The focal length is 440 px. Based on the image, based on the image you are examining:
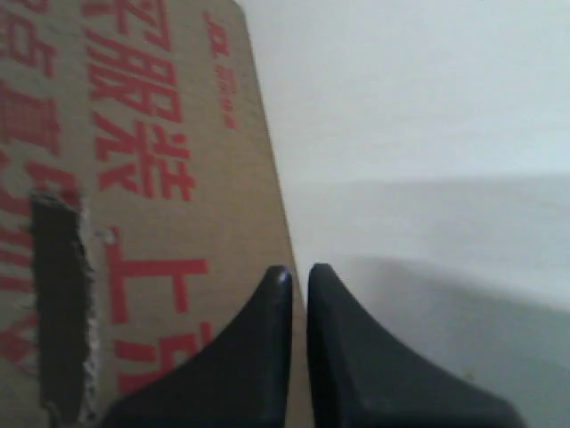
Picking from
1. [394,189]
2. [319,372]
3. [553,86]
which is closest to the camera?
[319,372]

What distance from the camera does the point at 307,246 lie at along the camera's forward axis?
18.4 cm

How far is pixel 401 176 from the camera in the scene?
0.156 m

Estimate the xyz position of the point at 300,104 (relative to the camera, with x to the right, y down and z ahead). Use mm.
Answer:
(7, -40, 191)

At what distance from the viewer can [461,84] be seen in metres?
0.143

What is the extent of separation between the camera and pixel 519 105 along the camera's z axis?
0.428 feet

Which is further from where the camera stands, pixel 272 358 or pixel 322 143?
pixel 322 143

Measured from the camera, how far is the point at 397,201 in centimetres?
15.6

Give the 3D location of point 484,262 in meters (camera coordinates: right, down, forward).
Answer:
(0.061, 0.020, 0.135)

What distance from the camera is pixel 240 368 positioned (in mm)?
66

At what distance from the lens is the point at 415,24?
15.5 cm

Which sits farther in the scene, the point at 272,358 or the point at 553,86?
the point at 553,86

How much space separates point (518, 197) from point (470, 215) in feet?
0.048

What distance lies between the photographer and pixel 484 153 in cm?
13.7

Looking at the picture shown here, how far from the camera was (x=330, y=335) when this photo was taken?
0.270ft

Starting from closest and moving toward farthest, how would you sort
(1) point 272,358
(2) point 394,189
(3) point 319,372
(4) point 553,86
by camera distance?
(1) point 272,358, (3) point 319,372, (4) point 553,86, (2) point 394,189

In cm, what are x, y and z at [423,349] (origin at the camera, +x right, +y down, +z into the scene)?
(4.6, 5.1, 14.6)

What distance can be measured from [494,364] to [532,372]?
0.010 meters

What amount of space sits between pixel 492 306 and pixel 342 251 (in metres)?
0.057

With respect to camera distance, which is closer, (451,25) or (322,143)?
(451,25)

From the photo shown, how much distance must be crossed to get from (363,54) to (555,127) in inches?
2.89

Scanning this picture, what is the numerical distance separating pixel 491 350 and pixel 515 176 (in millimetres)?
52

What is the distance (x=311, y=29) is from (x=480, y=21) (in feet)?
0.238
